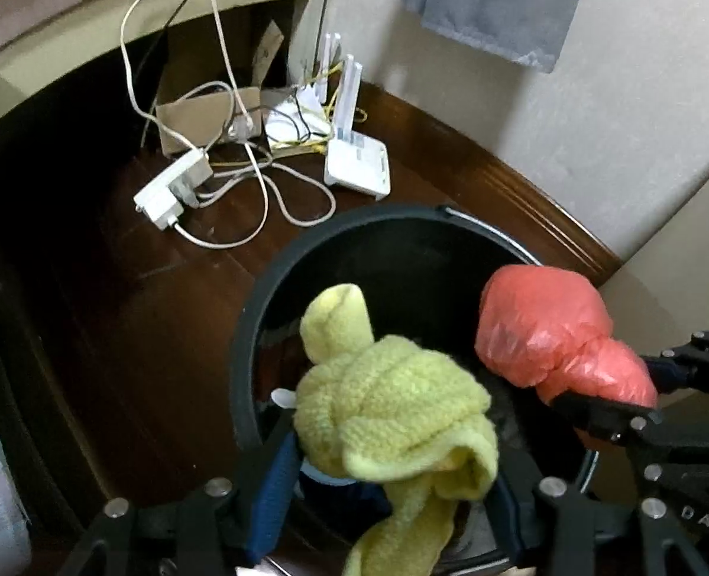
Question: From the camera, how far is pixel (658, 435)?
Answer: around 3.6 in

Question: Distance of pixel (236, 397) from the lens?
Answer: around 6.8 in

Question: Would you say pixel (518, 78) or pixel (405, 297) is farther from the camera?
Answer: pixel (518, 78)

Question: Would pixel (444, 311) be farther from the viewpoint than pixel (504, 185)? (yes/no)
Answer: no

Question: the camera and pixel (294, 46) more than 62 in apart? (yes/no)
Answer: no

Question: Estimate the real-world distance between pixel (294, 46) and pixel (658, 435).
Answer: around 35.0 in

Question: I'm wondering how far pixel (504, 185) is from pixel (405, 297).
Answer: around 16.6 in

